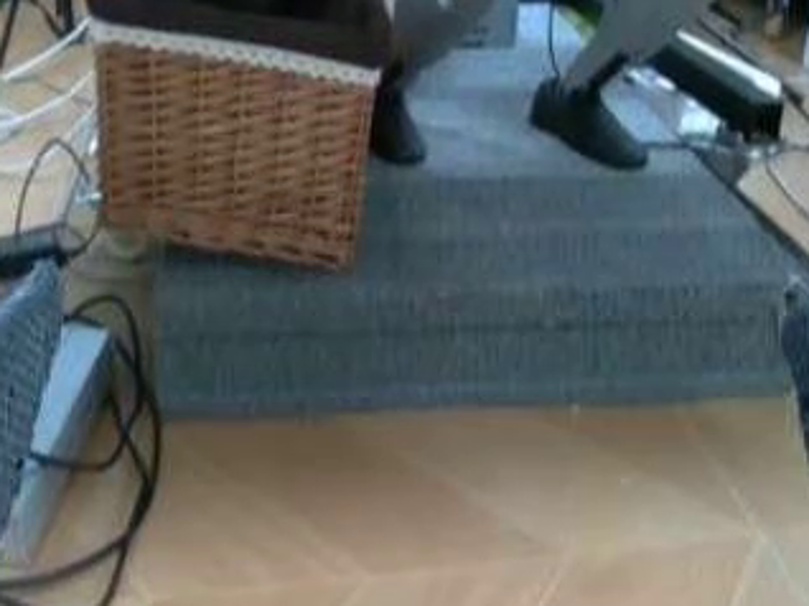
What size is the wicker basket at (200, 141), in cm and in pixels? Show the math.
Real size ≈ 28.5 cm
Opposite edges: (101, 125), (362, 168)
Size in the image = √((362 - 101)² + (168 - 125)²) = 265 px
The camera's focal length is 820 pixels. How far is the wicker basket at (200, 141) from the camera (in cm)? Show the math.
Distance = focal length · real size / size in the image = 820 · 28.5 / 265 = 88.2 cm
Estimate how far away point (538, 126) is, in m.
1.286
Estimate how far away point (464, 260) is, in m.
0.973
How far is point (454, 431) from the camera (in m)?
0.927
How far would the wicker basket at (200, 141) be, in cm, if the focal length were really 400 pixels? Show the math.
Distance = focal length · real size / size in the image = 400 · 28.5 / 265 = 43.0 cm
